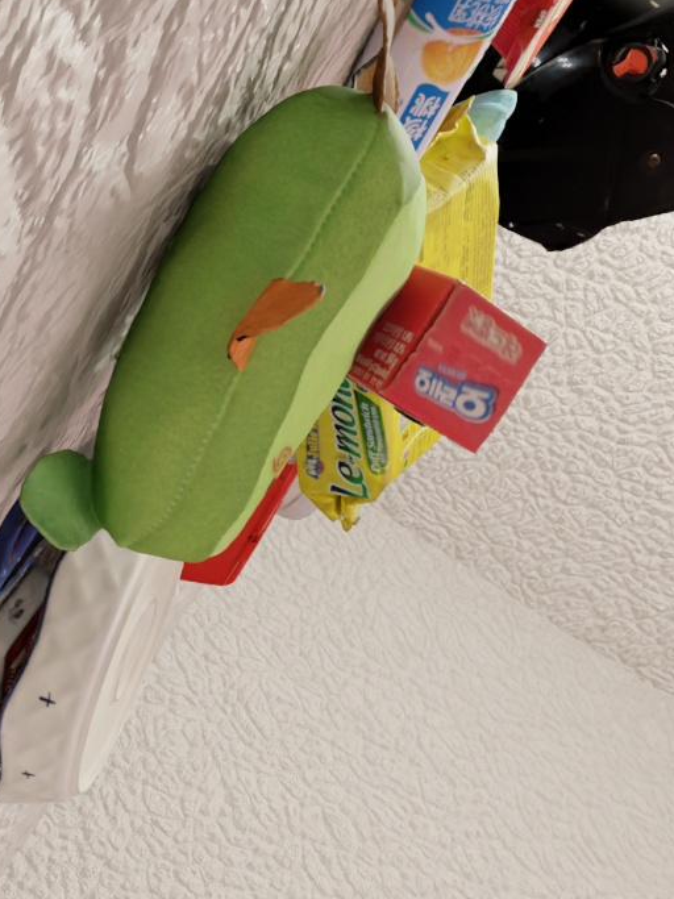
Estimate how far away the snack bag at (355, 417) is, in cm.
76.3
